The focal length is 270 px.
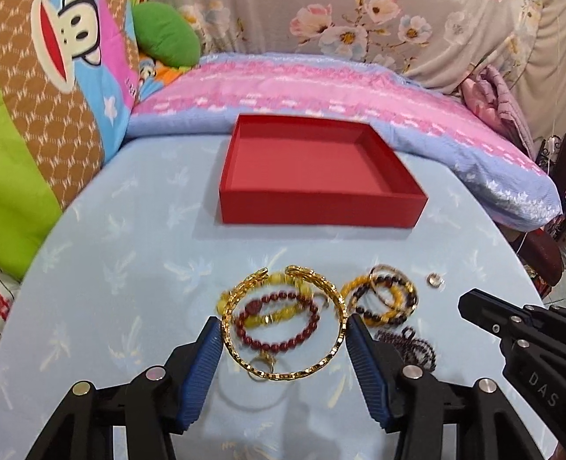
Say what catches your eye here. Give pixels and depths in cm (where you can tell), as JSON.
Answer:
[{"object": "pale blue counter", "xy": [115, 297], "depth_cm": 22.1}, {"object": "small gold ring", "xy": [262, 364]}, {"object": "gold chain-link bangle", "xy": [284, 324]}]

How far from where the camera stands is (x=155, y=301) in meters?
0.225

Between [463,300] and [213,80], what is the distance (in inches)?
30.92

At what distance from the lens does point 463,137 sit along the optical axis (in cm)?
59.8

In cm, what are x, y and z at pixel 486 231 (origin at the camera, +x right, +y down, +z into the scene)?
(32.4, -0.3, 34.1)

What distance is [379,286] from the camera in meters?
0.257

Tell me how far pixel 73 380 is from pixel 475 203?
61.6cm

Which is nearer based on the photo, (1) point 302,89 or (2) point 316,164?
(2) point 316,164

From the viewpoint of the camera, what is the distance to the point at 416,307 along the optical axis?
23.9 cm

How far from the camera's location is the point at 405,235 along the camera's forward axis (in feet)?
1.035

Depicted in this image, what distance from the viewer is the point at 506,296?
0.823 ft

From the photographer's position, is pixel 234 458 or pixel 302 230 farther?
pixel 302 230

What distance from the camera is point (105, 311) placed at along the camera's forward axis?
0.682 feet

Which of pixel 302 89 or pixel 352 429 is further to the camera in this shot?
pixel 302 89

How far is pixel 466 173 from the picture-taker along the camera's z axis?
0.503m

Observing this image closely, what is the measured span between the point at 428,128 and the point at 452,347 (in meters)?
0.550

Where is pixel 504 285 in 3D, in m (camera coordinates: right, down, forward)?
(0.296, 0.067, 0.263)

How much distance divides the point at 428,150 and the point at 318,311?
1.452ft
